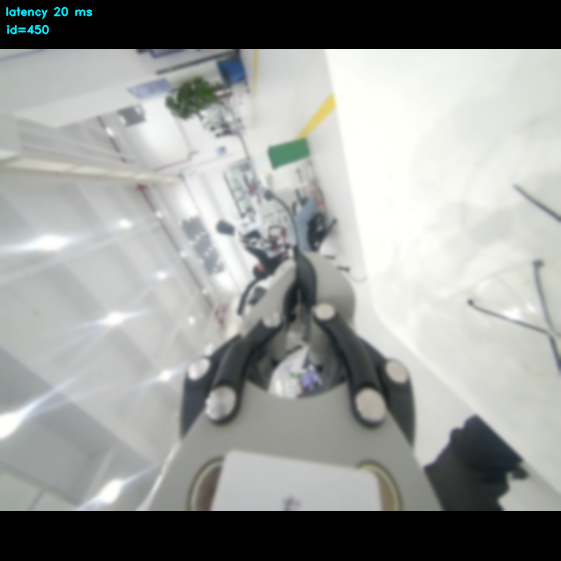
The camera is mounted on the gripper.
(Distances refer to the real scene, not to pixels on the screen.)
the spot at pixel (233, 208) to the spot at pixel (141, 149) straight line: 114.3 inches
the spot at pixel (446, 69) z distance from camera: 5.5 inches
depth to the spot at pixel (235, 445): 2.2 inches
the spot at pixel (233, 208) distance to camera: 249.4 inches
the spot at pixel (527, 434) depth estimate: 7.5 inches
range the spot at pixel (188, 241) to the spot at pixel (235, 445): 285.3 inches
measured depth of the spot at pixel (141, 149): 224.1 inches
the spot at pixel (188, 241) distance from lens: 257.8 inches
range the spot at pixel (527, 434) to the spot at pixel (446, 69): 14.2 inches
